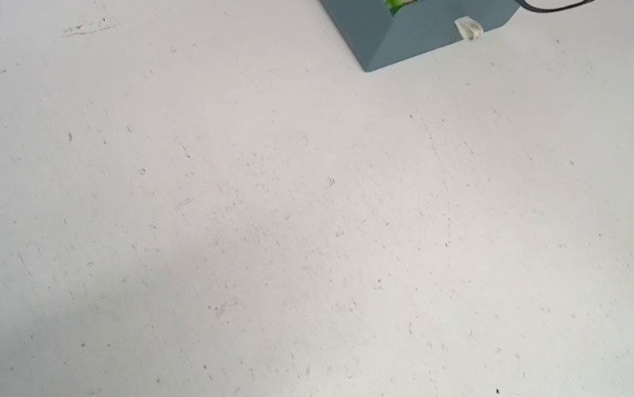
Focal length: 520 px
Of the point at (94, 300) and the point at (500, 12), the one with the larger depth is the point at (500, 12).
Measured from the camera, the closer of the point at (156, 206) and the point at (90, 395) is the point at (90, 395).
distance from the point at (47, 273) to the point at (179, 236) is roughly 7.3 centimetres
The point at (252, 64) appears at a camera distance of 39.1 centimetres.
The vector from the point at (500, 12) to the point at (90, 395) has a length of 43.6 centimetres.
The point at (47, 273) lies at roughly 28.6 centimetres from the camera.
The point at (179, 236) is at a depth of 31.8 centimetres.
